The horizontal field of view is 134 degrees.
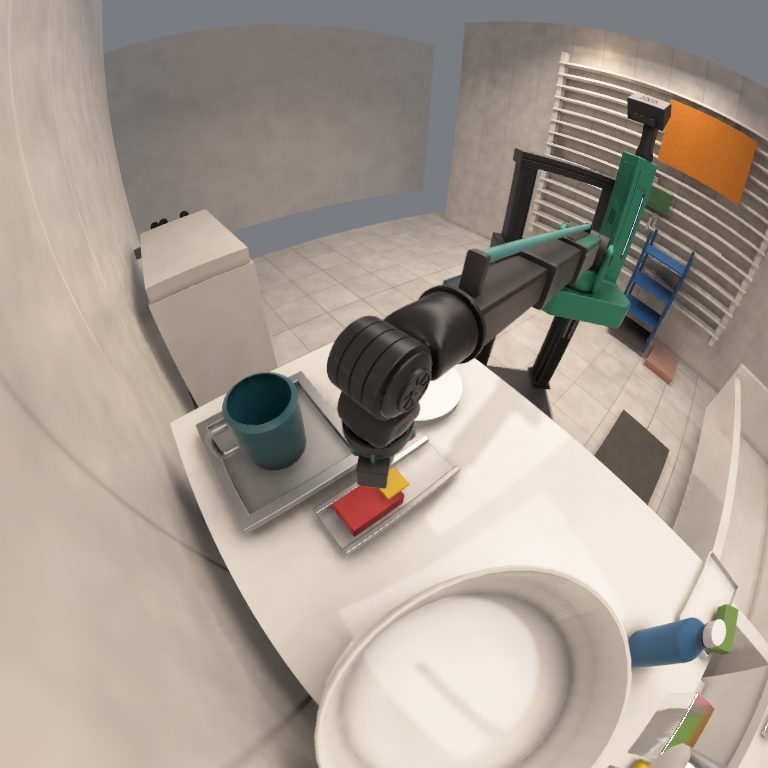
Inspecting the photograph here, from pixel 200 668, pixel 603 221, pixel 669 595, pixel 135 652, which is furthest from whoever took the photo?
pixel 603 221

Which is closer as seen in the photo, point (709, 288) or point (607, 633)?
point (607, 633)

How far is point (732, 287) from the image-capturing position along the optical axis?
148.1cm

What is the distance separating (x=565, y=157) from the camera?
2198 millimetres

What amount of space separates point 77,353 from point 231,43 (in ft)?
13.286

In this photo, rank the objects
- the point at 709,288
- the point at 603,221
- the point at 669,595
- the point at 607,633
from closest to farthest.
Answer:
the point at 607,633 → the point at 669,595 → the point at 603,221 → the point at 709,288

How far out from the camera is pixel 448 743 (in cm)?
20.9

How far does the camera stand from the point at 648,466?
1421mm

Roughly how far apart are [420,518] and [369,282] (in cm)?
236.2

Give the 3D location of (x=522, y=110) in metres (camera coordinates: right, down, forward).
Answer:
(1.345, -2.656, 2.213)

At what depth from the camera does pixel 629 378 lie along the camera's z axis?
195.0cm

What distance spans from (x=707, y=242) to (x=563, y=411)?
6.580 feet

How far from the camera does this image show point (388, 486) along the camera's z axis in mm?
446

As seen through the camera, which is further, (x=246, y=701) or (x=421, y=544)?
(x=421, y=544)

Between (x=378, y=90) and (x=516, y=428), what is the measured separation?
15.965 feet

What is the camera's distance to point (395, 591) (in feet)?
1.267

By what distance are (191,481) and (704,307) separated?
131.43 inches

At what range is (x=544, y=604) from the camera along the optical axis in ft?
1.051

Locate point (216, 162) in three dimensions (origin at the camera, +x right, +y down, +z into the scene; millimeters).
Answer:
(-1883, -2490, 2777)

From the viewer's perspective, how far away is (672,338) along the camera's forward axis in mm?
2158

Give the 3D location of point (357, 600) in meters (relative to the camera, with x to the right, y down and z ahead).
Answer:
(-0.036, 0.291, 0.375)

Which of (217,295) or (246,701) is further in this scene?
(217,295)

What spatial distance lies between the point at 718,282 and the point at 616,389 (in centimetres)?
144.2
